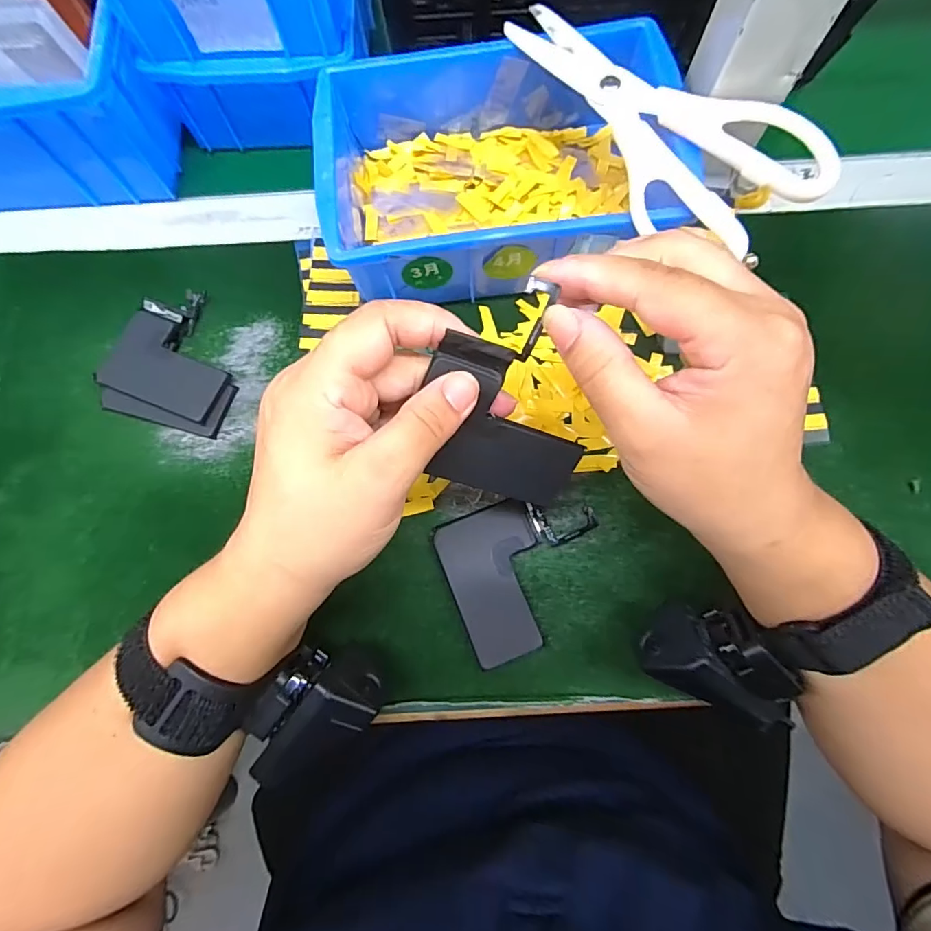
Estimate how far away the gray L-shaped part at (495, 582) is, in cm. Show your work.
Opposite edges: (446, 581), (597, 523)
True size across the line of sight ~ 8.7 cm
Size in the image = sqrt((597 - 446)**2 + (581 - 523)**2) = 162 px
Focal length ~ 480 px
Depth = focal length * true size / size in the image = 480 * 8.7 / 162 = 25.8 cm
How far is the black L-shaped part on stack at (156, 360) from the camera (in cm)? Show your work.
Opposite edges: (188, 292), (188, 433)
True size across the line of sight ~ 8.7 cm
Size in the image = 433 - 292 = 141 px
Depth = focal length * true size / size in the image = 480 * 8.7 / 141 = 29.6 cm
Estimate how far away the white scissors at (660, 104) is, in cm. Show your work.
Opposite edges: (505, 36), (839, 178)
True size across the line of sight ~ 18.8 cm
Size in the image = sqrt((839 - 505)**2 + (178 - 36)**2) = 363 px
Depth = focal length * true size / size in the image = 480 * 18.8 / 363 = 24.9 cm
